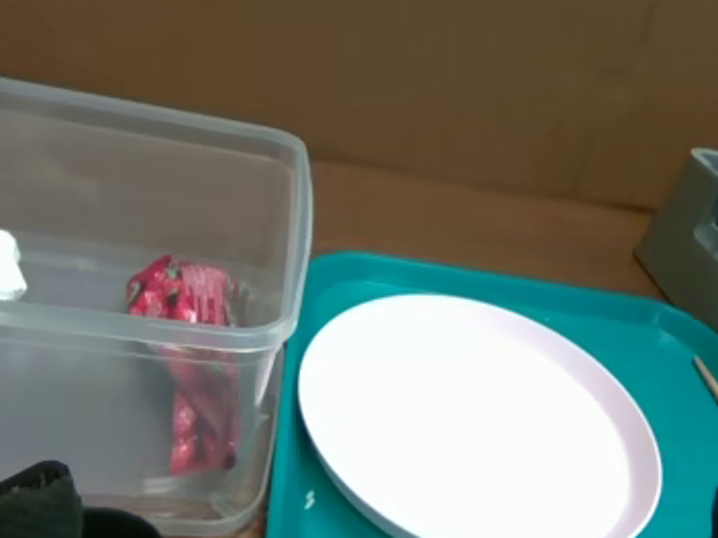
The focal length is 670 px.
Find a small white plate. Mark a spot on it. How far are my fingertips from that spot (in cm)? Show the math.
Where the fingertips would meet: at (393, 499), depth ≈ 9.5 cm
Small white plate: at (482, 433), depth ≈ 34.2 cm
Forward = object depth − fingertip depth = 34.2 − 9.5 = 24.7 cm
Right of the fingertips ≈ 4.3 cm
Down from the fingertips ≈ 5.3 cm
Straight-line distance = √(forward² + right² + down²) = √(24.7² + 4.3² + 5.3²) = 25.6 cm
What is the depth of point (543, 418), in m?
0.361
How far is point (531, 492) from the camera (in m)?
0.316
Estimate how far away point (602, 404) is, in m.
0.371
